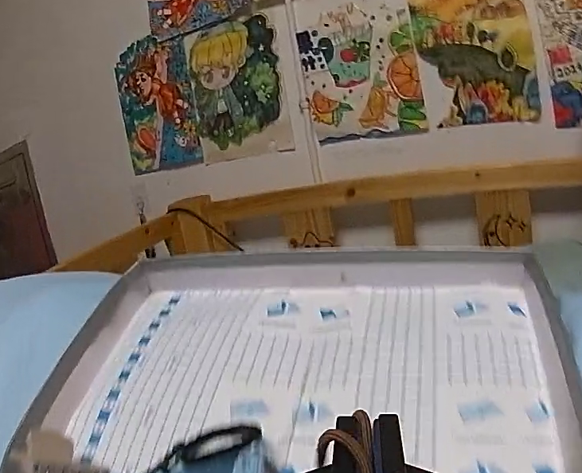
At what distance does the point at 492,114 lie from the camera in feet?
3.210

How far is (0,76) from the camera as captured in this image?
1486 millimetres

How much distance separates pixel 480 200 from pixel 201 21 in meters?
0.816

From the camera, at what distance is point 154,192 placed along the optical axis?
135.5cm

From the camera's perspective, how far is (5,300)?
1.559 feet

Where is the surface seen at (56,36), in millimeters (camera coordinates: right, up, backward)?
(-758, 654, -1348)

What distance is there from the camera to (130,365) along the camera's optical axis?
35.7 cm

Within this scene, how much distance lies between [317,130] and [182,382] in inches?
35.05

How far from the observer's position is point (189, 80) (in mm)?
1221

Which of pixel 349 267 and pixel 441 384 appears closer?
pixel 441 384

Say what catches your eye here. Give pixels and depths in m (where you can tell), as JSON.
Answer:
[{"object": "wooden rail", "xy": [394, 205], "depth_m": 1.063}, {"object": "hair tie", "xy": [346, 444]}]

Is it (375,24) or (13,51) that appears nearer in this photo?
(375,24)

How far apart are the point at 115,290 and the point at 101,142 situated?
1103mm

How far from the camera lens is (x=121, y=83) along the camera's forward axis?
1.302 metres

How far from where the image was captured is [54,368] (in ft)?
1.095

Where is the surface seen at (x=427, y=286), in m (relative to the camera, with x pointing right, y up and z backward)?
(0.109, -0.039, -0.380)

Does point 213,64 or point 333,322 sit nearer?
point 333,322

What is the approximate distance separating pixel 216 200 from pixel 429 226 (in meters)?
0.555
